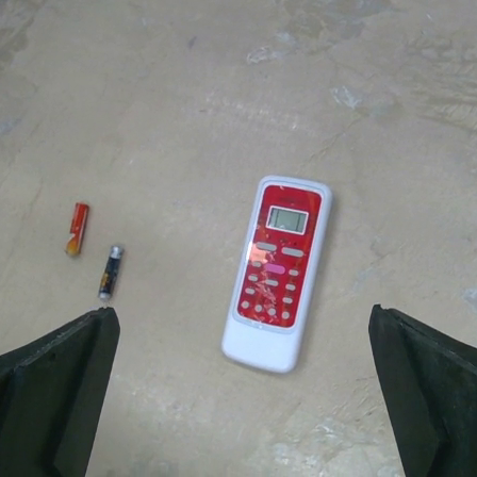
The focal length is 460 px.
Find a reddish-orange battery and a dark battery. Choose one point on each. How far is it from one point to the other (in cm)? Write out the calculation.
Reddish-orange battery: at (82, 210), depth: about 37.9 cm
Dark battery: at (110, 275), depth: about 36.1 cm
Offset across the image: about 5.9 cm
Depth offset = 37.9 - 36.1 = 1.8 cm
Total distance = sqrt(offset across the image^2 + depth offset^2) = sqrt(5.9^2 + 1.8^2) = 6.2 cm
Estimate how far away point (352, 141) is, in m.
0.34
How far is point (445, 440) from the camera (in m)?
0.09
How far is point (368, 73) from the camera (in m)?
0.34
